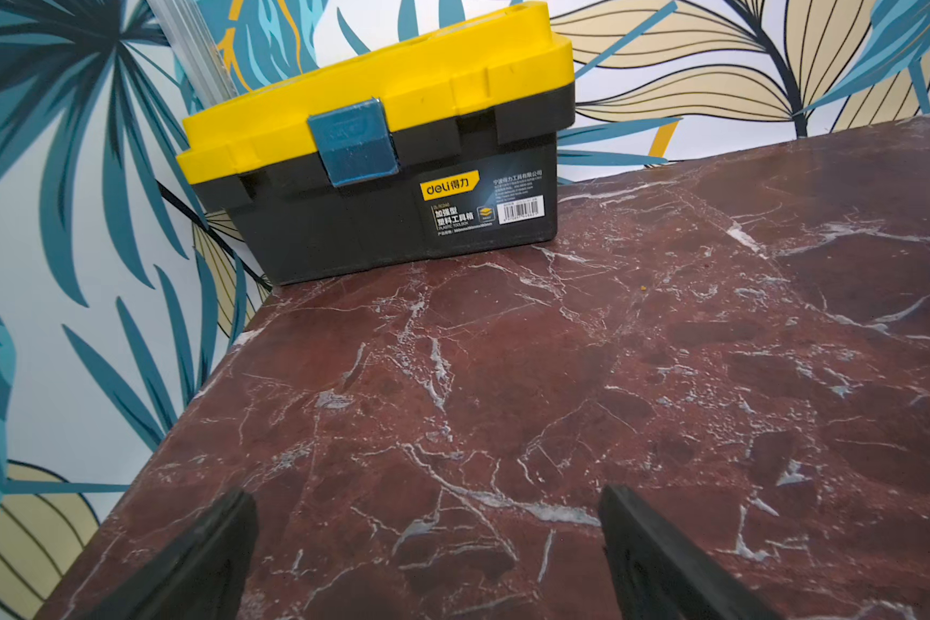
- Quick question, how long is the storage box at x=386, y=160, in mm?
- 332 mm, roughly.
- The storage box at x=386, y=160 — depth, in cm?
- The camera is 31 cm from the storage box at x=386, y=160.
